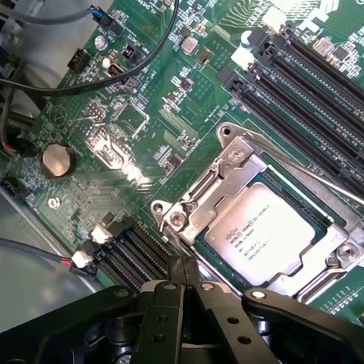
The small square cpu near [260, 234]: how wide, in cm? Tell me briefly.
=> About 4.1 centimetres, judging by the image.
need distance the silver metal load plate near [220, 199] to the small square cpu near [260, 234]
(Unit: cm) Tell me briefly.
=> Around 2.6 centimetres.
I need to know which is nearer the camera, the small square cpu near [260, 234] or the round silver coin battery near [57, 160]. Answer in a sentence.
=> That's the small square cpu.
